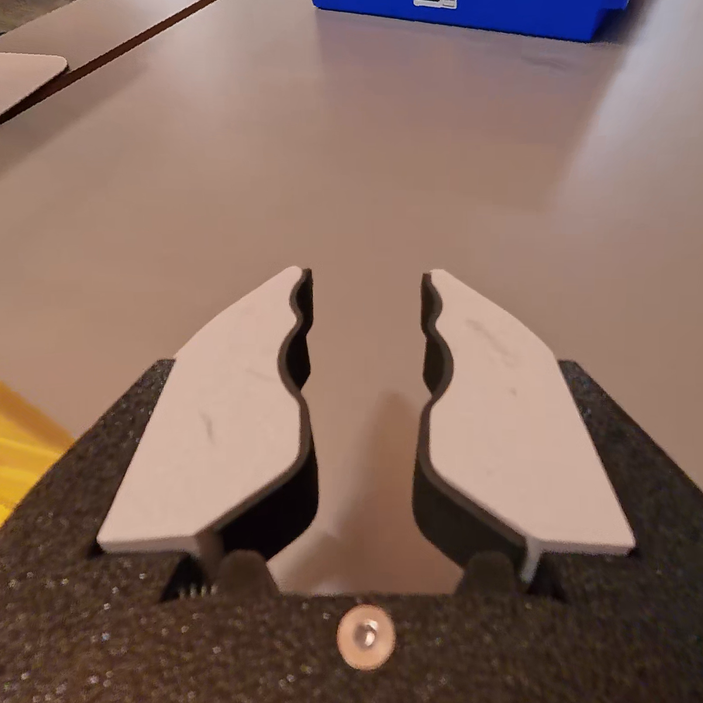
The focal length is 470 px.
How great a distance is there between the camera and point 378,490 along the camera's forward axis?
0.176 meters

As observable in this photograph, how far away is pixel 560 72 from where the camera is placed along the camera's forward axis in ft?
1.060

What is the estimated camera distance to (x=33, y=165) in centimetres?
33.2

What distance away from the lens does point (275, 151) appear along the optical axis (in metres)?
0.307

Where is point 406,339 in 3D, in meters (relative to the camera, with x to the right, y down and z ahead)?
(0.026, -0.007, 0.211)

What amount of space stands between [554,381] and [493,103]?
0.966 feet

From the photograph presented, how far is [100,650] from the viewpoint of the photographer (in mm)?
52

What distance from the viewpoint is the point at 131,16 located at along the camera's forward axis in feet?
1.576

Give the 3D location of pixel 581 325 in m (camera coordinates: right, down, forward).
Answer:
(0.102, -0.013, 0.203)

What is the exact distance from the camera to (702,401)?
0.581 feet

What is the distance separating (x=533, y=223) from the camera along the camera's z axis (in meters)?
0.241

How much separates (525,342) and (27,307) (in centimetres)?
25.8

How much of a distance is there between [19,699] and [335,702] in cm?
3.2

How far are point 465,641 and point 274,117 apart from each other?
352mm

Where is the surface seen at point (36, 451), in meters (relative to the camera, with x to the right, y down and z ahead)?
(-0.073, 0.022, 0.116)

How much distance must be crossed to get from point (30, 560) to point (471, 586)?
2.17 inches

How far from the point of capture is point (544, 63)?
332 mm
